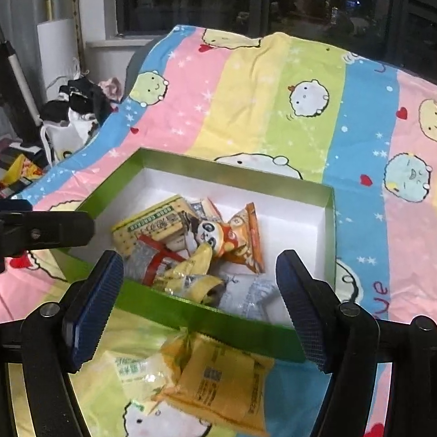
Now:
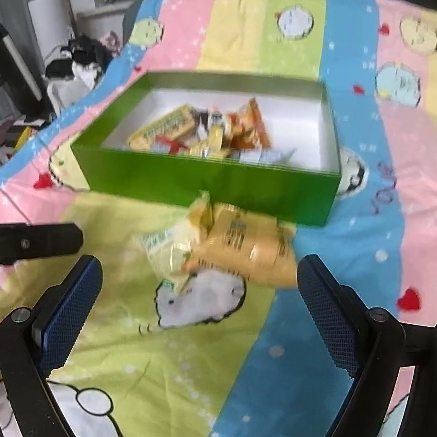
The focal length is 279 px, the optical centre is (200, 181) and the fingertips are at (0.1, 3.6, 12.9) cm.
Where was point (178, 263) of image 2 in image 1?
[148, 395]
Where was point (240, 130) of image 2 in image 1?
[232, 246]
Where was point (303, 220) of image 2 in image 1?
[282, 358]
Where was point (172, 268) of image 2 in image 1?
[142, 398]
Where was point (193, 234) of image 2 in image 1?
[166, 372]
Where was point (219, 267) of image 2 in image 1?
[187, 412]
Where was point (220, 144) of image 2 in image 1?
[207, 265]
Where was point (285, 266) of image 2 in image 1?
[253, 423]
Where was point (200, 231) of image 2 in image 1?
[173, 371]
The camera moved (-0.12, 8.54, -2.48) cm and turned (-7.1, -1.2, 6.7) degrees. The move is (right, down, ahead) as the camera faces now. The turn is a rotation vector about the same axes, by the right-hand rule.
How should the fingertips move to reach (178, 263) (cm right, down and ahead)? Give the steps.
Same point in image 1: (148, 395)
Lens distortion: too large to triangulate
Estimated depth ≈ 21.7 cm
Right of the camera ≈ -1.8 cm
Down from the camera ≈ 6.6 cm
Offset = (right, down, depth) - fingertips = (-1.8, 6.6, 21.7) - (0.1, 3.6, 12.9) = (-1.9, 3.0, 8.8) cm
Between the fingers? no
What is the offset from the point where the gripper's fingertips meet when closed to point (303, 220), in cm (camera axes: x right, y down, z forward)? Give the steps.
Same point in image 1: (282, 358)
Lens distortion: too large to triangulate
Estimated depth ≈ 25.0 cm
Right of the camera ≈ 9.8 cm
Down from the camera ≈ 3.7 cm
Offset = (right, down, depth) - fingertips = (9.8, 3.7, 25.0) - (0.1, 3.6, 12.9) = (9.7, 0.1, 12.1) cm
Between the fingers? no
